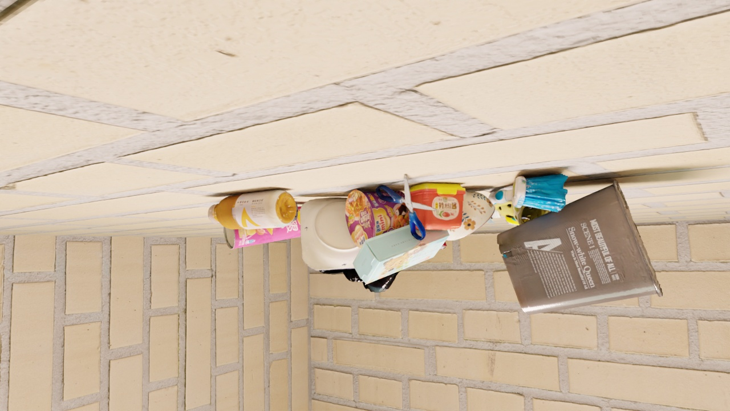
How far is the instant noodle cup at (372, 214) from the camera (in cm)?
98.0
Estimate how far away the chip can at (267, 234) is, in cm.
114.7
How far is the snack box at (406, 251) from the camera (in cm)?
95.1
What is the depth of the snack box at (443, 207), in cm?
92.9
